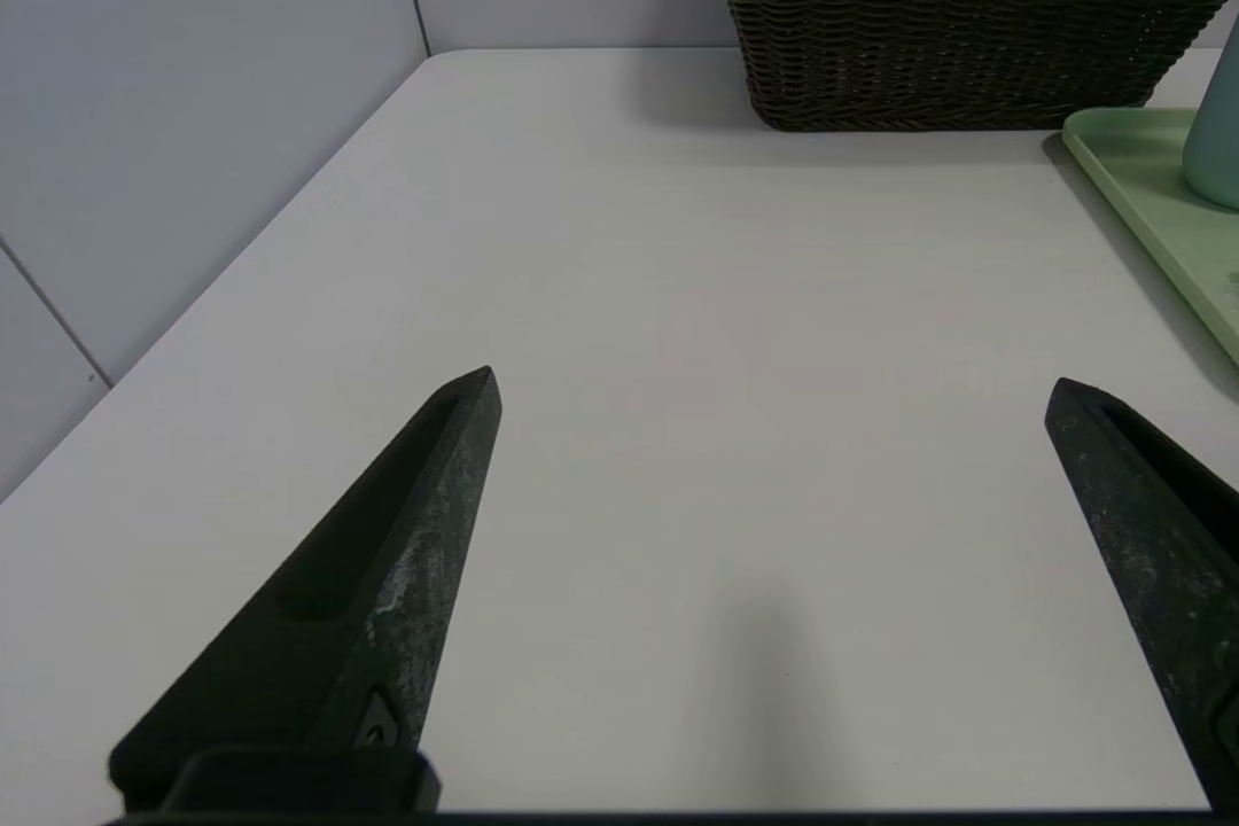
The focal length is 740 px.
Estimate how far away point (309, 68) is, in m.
0.419
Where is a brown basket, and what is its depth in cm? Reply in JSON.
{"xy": [860, 64], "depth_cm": 40.4}
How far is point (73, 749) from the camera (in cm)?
17.9
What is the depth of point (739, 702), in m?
0.185
